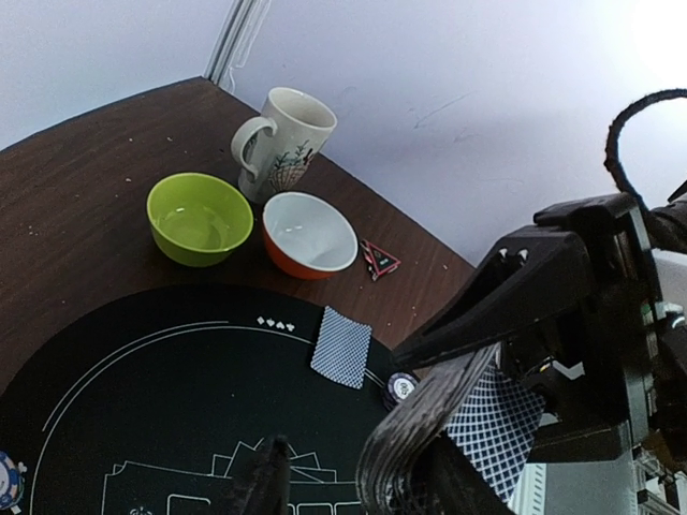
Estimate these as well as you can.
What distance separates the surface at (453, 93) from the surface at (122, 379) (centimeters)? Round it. 62 centimetres
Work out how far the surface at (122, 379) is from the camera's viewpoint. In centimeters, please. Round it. 25 centimetres
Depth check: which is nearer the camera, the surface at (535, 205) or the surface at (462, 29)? the surface at (462, 29)
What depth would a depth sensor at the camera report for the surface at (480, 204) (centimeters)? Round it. 65 centimetres
